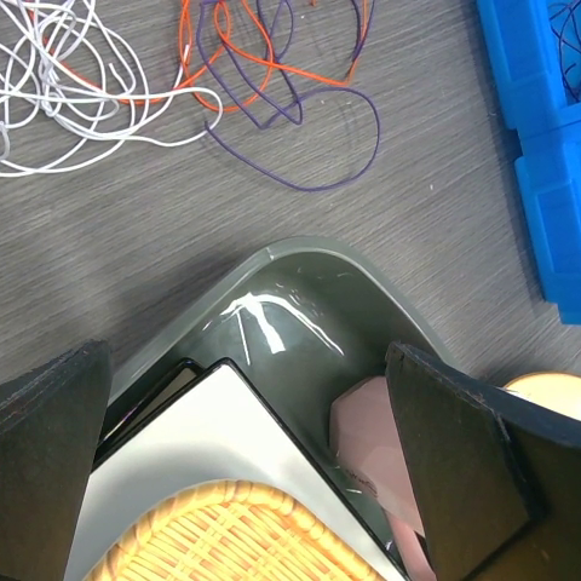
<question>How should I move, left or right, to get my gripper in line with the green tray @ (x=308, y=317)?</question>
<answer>right</answer>
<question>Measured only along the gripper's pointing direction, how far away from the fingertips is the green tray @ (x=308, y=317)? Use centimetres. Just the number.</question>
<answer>10.2</answer>
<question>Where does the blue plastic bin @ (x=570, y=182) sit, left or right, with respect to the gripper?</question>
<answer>right</answer>
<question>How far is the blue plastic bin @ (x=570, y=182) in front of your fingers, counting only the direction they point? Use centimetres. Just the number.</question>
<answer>19.9</answer>
